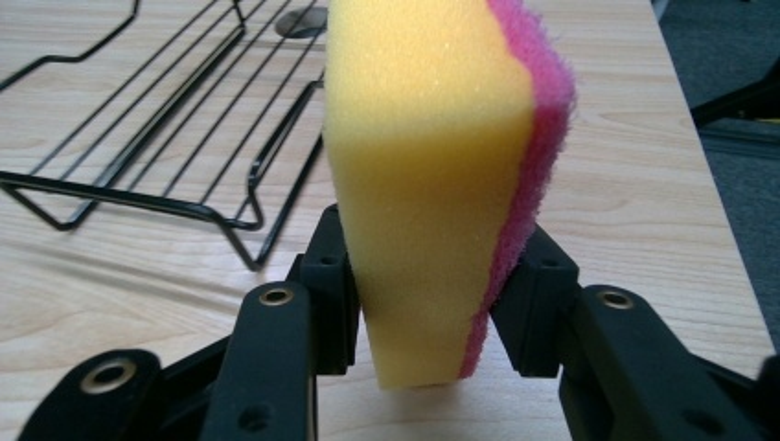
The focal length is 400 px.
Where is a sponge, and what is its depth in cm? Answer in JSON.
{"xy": [451, 85], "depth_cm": 4.2}
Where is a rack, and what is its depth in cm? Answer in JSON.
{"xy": [159, 153], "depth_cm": 23.1}
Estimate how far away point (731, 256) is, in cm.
16.3
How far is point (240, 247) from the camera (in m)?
0.156
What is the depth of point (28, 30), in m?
0.343
